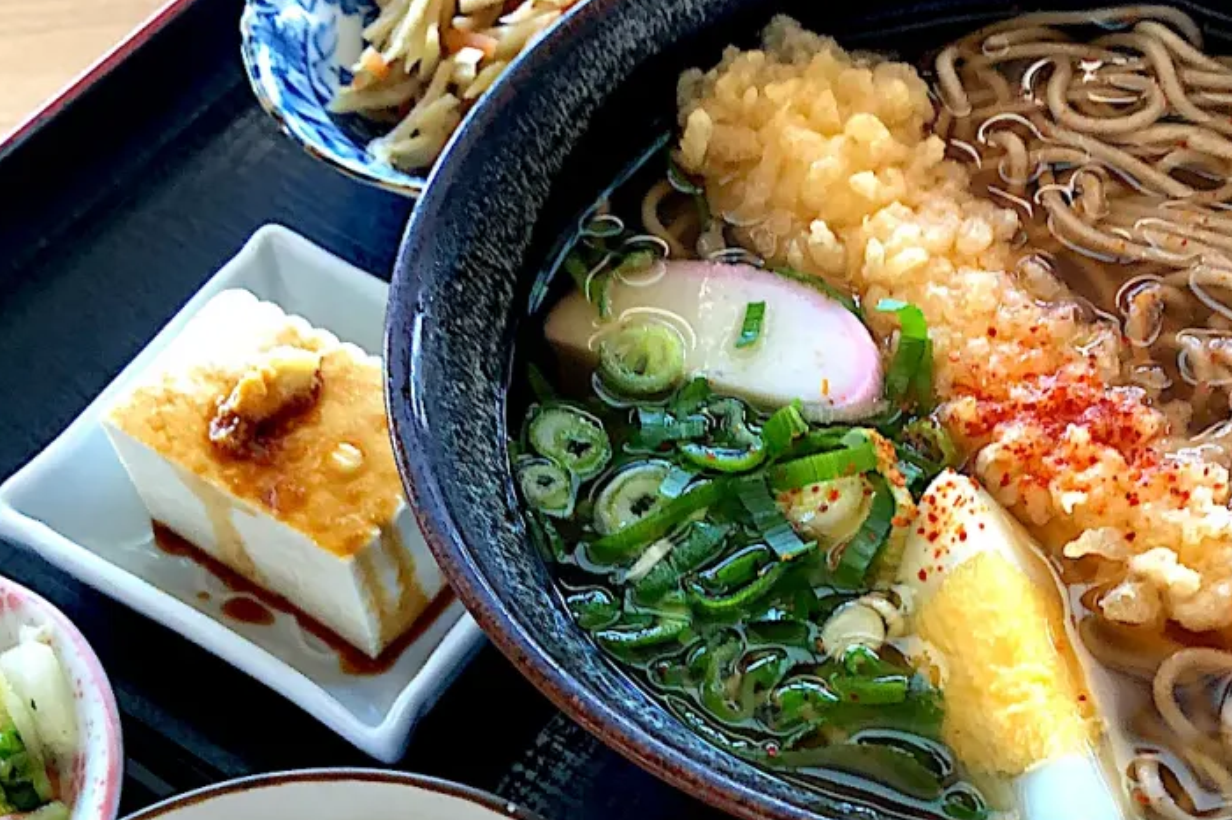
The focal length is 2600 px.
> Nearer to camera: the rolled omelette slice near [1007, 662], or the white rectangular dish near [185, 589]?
rolled omelette slice
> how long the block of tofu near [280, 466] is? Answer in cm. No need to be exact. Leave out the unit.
6
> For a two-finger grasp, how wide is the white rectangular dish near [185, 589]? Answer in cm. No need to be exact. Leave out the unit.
8
